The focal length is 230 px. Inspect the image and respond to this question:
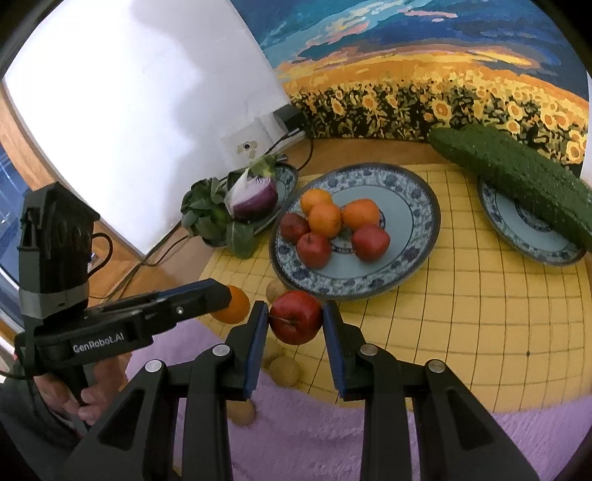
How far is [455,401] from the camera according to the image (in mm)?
47

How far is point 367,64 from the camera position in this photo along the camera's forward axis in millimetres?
221

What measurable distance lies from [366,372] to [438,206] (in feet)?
0.537

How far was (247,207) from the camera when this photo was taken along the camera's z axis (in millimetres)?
262

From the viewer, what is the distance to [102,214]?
37.9 centimetres

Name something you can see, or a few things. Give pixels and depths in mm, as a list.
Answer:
- red apple (296, 316): 111 mm

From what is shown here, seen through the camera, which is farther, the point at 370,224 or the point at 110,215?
the point at 110,215

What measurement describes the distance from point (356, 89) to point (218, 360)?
358 millimetres

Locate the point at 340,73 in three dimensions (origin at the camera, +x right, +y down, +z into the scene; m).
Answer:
(0.064, -0.258, 0.259)

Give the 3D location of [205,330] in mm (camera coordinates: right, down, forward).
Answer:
(-100, 91, 224)

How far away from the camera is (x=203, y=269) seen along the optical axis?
0.315 m

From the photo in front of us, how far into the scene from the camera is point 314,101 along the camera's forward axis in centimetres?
33.7

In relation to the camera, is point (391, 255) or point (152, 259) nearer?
point (391, 255)

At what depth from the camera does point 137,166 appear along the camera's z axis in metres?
0.358

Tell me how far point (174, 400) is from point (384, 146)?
14.48 inches

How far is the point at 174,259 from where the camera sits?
38.5 cm

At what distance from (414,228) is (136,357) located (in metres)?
0.408

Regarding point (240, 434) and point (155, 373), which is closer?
point (155, 373)
